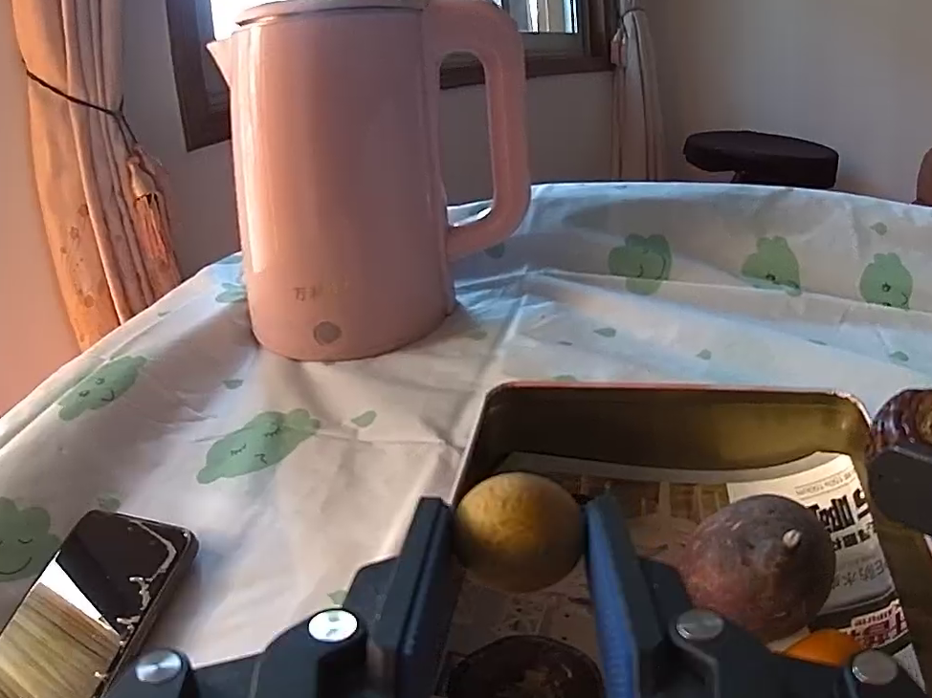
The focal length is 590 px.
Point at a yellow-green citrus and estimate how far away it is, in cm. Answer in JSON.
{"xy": [517, 530], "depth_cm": 10.8}
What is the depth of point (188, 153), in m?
0.85
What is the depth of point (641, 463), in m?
0.24
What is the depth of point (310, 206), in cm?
30.4
